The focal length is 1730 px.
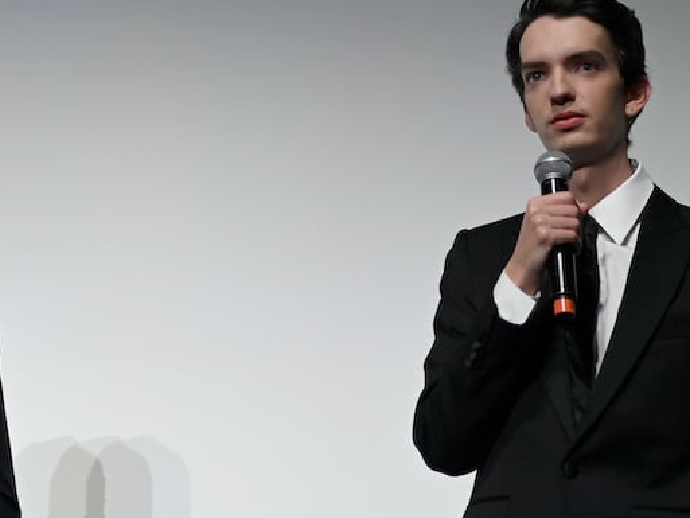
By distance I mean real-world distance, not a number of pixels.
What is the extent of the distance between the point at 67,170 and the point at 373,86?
0.64m

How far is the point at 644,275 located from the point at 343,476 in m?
1.14

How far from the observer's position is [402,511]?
325 centimetres

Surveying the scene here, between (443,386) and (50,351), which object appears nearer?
(443,386)

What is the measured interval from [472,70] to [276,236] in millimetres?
505

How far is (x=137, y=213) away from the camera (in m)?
3.45

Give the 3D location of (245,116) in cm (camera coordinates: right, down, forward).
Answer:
(-20, -29, 347)

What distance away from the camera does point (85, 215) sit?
3.46m

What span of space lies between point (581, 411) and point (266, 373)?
47.9 inches

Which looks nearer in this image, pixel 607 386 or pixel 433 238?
pixel 607 386

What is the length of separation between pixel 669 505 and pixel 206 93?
5.36ft

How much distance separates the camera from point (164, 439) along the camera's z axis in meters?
3.33

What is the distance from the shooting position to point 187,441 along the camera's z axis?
3.32 meters

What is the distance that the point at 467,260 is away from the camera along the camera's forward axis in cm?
241

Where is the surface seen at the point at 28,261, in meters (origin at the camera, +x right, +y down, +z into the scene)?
(-0.64, 0.01, 3.45)

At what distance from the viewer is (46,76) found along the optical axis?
3.53m

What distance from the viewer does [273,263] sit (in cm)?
339

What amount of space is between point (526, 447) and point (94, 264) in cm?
144

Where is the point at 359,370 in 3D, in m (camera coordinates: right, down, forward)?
(0.03, 0.21, 3.32)

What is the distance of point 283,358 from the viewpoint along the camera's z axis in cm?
334

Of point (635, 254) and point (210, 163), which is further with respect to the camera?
point (210, 163)
